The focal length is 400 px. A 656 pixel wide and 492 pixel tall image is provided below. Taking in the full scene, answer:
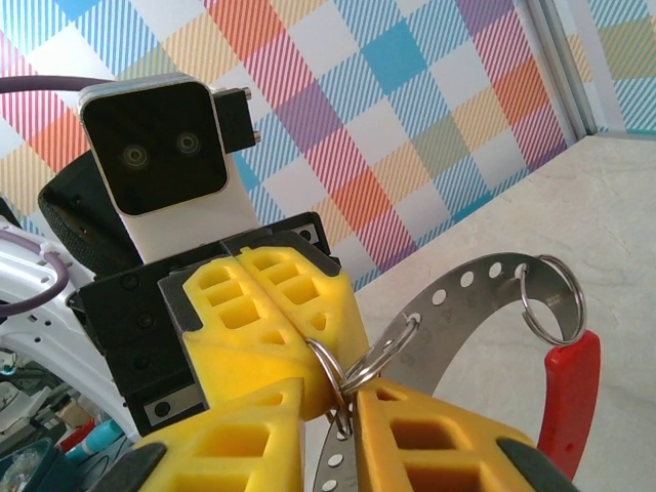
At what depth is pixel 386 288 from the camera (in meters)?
0.681

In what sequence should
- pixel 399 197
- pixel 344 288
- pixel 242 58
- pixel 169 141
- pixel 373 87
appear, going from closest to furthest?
pixel 344 288 < pixel 169 141 < pixel 242 58 < pixel 373 87 < pixel 399 197

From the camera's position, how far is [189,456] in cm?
6.1

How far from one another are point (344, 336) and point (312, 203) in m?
0.632

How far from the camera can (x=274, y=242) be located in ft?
0.485

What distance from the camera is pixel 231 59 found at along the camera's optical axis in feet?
2.074

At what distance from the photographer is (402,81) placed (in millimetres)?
686

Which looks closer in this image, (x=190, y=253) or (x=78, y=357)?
(x=190, y=253)

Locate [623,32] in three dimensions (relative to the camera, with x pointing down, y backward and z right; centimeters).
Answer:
(-31.3, -58.2, 43.8)

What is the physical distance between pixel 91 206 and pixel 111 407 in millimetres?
296

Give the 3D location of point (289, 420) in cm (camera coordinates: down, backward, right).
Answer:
(3.0, -7.0, -0.6)

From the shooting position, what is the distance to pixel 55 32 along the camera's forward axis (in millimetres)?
585

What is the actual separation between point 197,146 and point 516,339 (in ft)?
1.393

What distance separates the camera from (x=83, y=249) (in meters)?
0.213

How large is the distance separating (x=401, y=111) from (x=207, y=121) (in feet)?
2.027

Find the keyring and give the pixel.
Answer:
[581, 304]

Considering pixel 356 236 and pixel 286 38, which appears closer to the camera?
pixel 286 38

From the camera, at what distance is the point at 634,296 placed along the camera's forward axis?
16.03 inches
